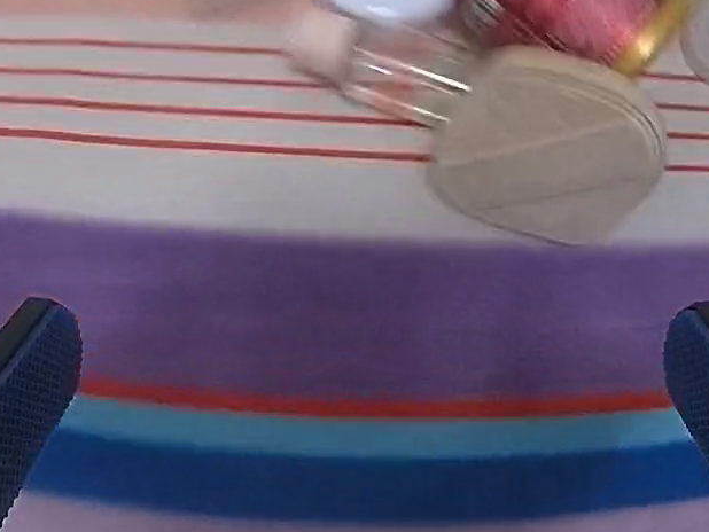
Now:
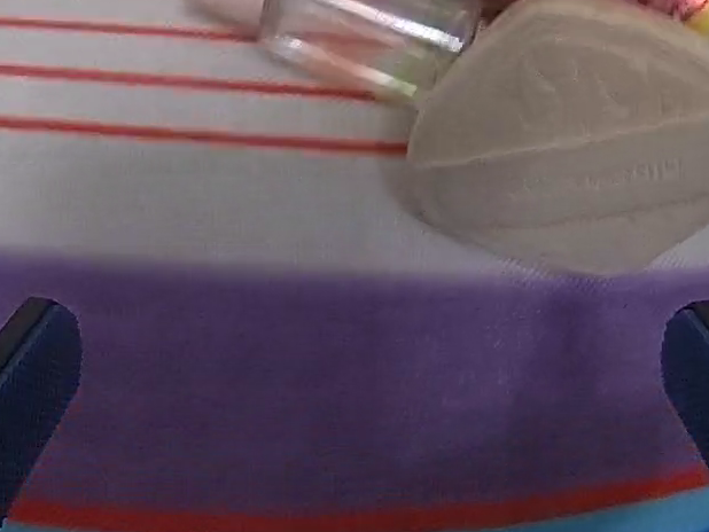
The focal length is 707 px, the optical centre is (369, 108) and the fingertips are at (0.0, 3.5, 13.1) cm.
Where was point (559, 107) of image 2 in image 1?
[523, 123]
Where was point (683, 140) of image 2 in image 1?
[604, 141]
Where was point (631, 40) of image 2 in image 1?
[562, 79]
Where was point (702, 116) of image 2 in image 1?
[613, 125]
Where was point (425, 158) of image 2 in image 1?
[443, 160]
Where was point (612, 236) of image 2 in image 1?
[572, 211]
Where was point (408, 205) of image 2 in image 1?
[438, 194]
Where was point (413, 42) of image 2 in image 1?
[439, 86]
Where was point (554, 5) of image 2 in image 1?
[513, 59]
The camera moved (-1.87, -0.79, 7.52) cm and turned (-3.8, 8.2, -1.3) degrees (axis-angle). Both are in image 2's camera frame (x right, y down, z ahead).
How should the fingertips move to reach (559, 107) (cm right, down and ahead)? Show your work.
Match in image 1: (523, 123)
Lens distortion: small
Corrected for the turn = (523, 123) rotated by (3.8, -8.2, 1.3) degrees = (420, 78)
Shift in x = 420 - 559 = -139 px
Pixels from centre = 420 - 369 = 51 px
Depth = (focal length * move right - pixels from centre * move ahead) / shift = (707 * (-1.87) - 51 * 7.52) / (-139) = (-1322.09 - 383.52) / (-139) = -1705.61 / (-139) = 12.3 cm
Right of the camera = (x - centre x) * depth / focal length = (559 - 369) * 12.3 / 707 = 3.3 cm
Down from the camera = (y - centre y) * depth / focal length = (107 - 108) * 12.3 / 707 = 0.0 cm
From the fingertips = (right, down, depth) - fingertips = (3.3, 0.0, 12.3) - (0.0, 3.5, 13.1) = (3.3, -3.5, -0.8) cm
Between the fingers? no
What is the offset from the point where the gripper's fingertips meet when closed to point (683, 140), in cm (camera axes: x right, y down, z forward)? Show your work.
Match in image 1: (604, 141)
Lens distortion: large, but it mostly cancels out here
Corrected for the turn = (604, 141) rotated by (3.8, -8.2, 1.3) degrees = (496, 98)
Shift in x = 496 - 683 = -187 px
Pixels from centre = 496 - 369 = 127 px
Depth = (focal length * move right - pixels from centre * move ahead) / shift = (707 * (-1.87) - 127 * 7.52) / (-187) = (-1322.09 - 955.04) / (-187) = -2277.13 / (-187) = 12.2 cm
Right of the camera ≈ 5.8 cm
Down from the camera ≈ 0.6 cm
From the fingertips = (right, down, depth) - fingertips = (5.8, 0.6, 12.2) - (0.0, 3.5, 13.1) = (5.8, -2.9, -0.9) cm
Between the fingers? no
